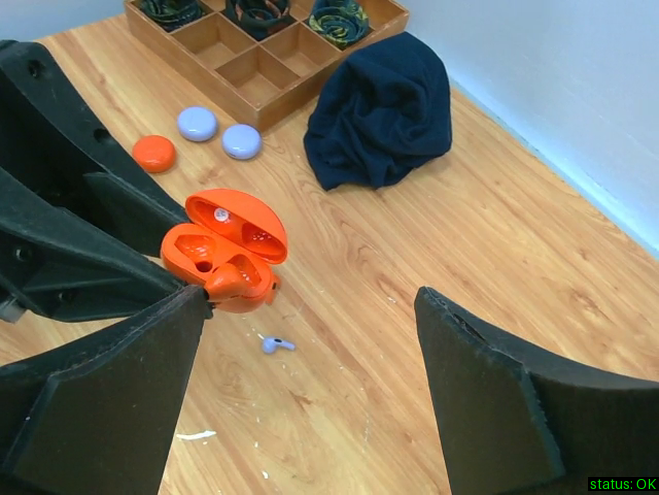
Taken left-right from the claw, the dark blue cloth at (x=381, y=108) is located 7.3 centimetres to the right.
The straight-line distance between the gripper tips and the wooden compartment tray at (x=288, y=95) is 43.6 centimetres.
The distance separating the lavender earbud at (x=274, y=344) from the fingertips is 26.9 centimetres.
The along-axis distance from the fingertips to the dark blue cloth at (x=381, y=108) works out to 35.8 centimetres.
